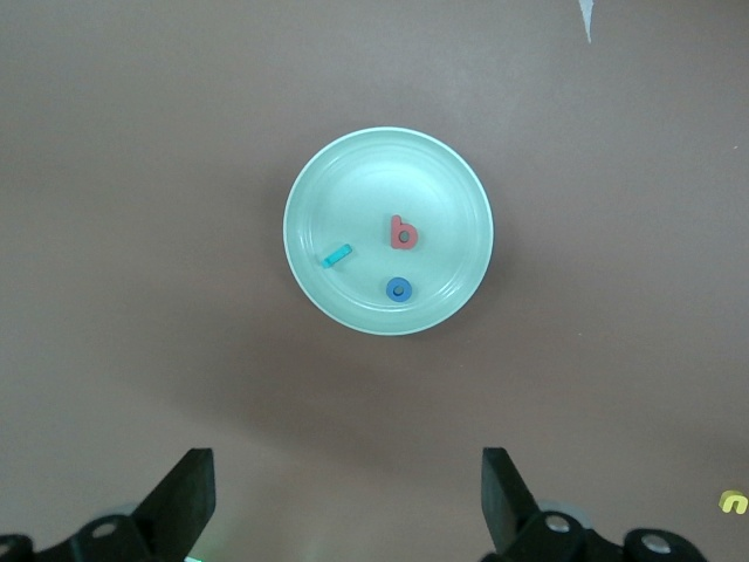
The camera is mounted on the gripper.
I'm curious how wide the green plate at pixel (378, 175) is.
~19.6 centimetres
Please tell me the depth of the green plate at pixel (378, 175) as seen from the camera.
~43.0 centimetres
